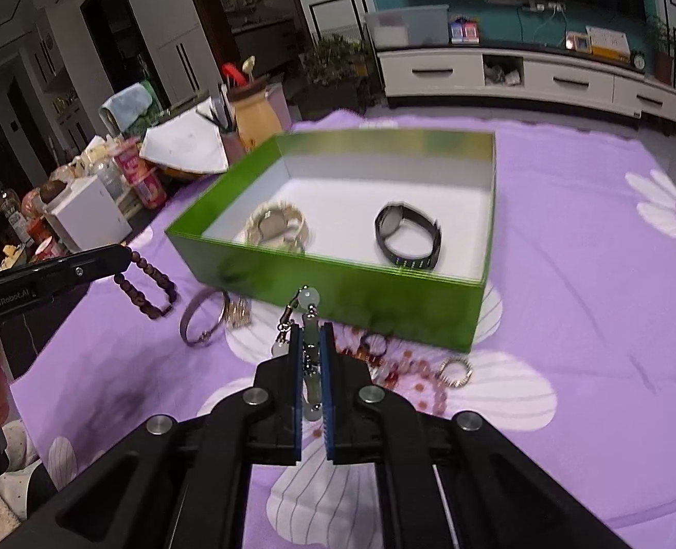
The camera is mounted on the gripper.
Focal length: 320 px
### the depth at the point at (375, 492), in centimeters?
I'd say 15.5 centimeters.

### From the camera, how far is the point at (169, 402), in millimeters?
Estimated at 222 millimeters.

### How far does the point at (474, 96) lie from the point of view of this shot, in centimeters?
It's roughly 149.3 centimeters from the lens.

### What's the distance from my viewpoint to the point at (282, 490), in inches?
Its depth is about 6.5 inches.

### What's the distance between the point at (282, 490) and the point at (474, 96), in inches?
I'd say 76.4 inches.

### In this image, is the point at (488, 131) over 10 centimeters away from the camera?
Yes.

